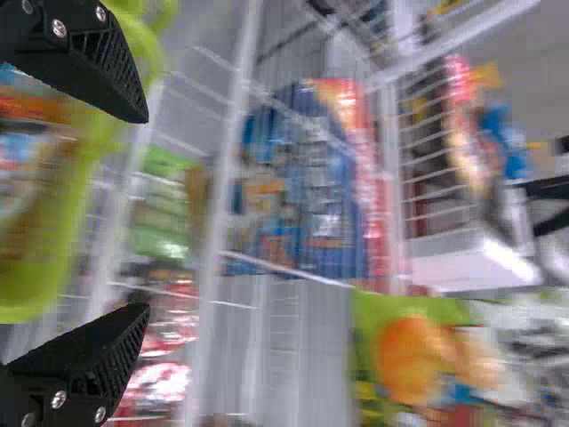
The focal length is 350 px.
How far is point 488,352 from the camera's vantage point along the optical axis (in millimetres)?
283

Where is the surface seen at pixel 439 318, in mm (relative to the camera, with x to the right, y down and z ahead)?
(135, 95, 311)

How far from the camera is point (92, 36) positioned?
0.357ft

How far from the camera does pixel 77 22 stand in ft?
0.341

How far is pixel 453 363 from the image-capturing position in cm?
29.0

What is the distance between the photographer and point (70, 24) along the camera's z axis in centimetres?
10.2

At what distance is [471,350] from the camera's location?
28.9 cm

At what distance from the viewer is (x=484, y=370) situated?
0.279m

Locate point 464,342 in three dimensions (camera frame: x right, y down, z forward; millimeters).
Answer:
(149, 111, 294)

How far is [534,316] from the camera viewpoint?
28.2 centimetres

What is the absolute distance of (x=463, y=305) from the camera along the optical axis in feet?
1.020
